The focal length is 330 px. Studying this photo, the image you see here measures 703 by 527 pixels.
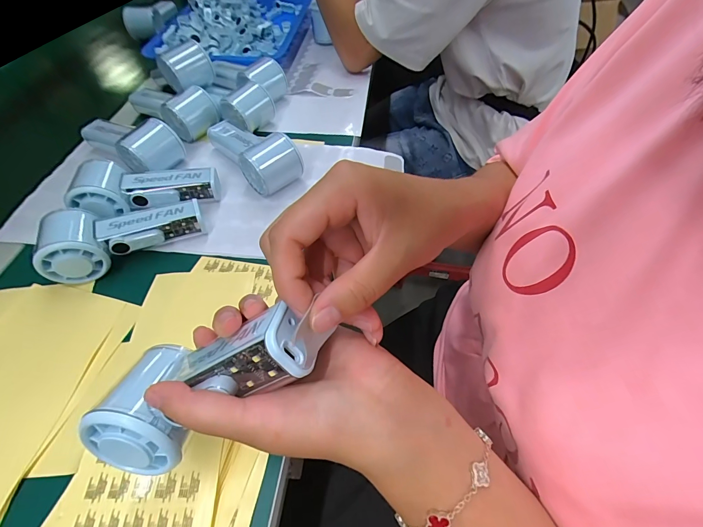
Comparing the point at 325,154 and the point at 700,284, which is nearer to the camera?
the point at 700,284

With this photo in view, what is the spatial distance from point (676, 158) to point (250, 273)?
32.7 cm

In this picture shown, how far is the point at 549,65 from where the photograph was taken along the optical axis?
57.1 centimetres

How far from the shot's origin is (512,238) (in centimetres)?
21.9

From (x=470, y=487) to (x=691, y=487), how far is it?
0.262 feet

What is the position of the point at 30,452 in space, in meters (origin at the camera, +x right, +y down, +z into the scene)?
(-0.250, 0.147, 0.258)

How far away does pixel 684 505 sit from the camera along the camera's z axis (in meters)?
0.124

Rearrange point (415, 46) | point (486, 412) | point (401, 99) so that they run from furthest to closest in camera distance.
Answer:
point (401, 99) > point (415, 46) > point (486, 412)

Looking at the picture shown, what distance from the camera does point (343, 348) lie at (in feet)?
0.589

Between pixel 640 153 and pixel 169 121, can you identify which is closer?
pixel 640 153

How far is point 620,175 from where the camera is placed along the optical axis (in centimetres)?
17.2

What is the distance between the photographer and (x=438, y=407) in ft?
0.538

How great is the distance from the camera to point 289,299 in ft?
0.500

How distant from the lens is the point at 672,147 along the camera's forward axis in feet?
0.517

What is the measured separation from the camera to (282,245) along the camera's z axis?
0.151 m

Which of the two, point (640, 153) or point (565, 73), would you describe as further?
point (565, 73)

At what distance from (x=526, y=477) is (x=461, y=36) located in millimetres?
586

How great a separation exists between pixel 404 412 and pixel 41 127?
5.448 ft

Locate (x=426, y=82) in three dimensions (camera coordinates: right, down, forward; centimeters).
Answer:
(18.2, -43.6, 79.8)

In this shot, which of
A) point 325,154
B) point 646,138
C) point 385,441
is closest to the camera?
point 385,441

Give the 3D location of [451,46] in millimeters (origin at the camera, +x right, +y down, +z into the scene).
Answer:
(161, -351, 536)

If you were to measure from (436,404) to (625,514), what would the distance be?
0.085 m

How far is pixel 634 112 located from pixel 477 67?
0.470 m
